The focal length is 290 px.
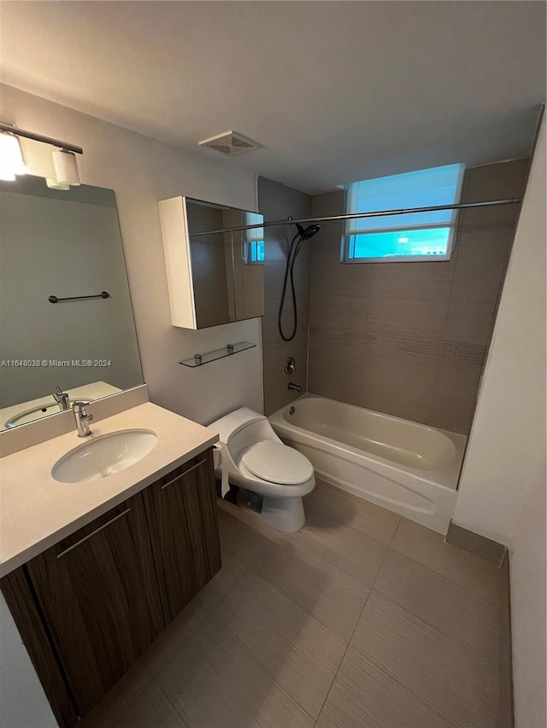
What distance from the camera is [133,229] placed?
4.72 feet

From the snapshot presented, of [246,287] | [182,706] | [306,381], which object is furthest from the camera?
[306,381]

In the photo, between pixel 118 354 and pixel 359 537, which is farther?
pixel 359 537

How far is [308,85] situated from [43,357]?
150 cm

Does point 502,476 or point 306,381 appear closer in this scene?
point 502,476

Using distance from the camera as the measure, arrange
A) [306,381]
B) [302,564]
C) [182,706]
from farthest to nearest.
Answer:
1. [306,381]
2. [302,564]
3. [182,706]

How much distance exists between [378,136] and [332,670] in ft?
8.07

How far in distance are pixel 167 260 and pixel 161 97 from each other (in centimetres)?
69

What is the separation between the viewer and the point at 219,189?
5.88 ft

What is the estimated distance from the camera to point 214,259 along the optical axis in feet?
5.70

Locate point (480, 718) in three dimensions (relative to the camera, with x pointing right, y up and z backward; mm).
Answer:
(788, -1348, -1091)

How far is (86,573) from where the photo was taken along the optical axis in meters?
0.94

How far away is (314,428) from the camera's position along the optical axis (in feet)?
9.69

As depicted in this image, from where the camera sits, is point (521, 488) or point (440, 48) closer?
point (440, 48)

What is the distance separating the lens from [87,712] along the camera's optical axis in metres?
1.01

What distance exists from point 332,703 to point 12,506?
140cm

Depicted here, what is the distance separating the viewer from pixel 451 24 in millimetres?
758

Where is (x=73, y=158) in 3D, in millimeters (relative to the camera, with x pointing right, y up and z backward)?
(-789, 811, -1130)

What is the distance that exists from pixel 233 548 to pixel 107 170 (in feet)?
6.97

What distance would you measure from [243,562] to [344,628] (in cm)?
61

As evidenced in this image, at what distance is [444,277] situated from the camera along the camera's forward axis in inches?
84.7

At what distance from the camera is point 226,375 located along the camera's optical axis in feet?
7.02

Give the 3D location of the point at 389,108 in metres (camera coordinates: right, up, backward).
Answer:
(0.48, 1.05, -1.18)
